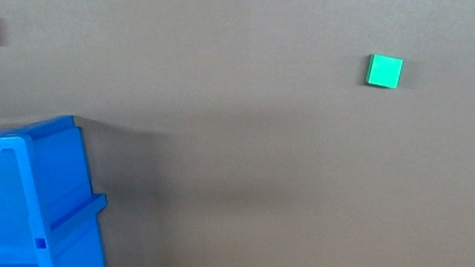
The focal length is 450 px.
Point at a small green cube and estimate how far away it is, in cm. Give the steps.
Pixel: (383, 73)
Edge pixels: (367, 68), (399, 74)
Size in the image = √((399 − 367)² + (74 − 68)²) = 33 px
Real size ≈ 3.9 cm
Depth = focal length × real size ÷ size in the image = 450 × 3.9 ÷ 33 = 53.2 cm
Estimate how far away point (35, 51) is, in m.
0.59
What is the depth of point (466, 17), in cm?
54.5
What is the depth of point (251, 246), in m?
0.66
